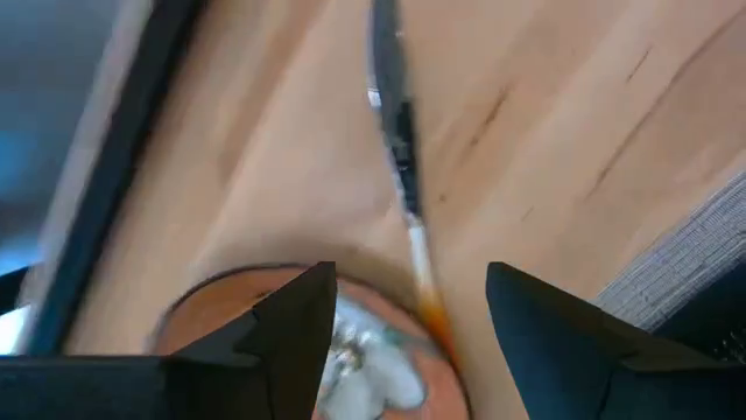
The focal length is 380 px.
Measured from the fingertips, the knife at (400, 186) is 10 centimeters away.
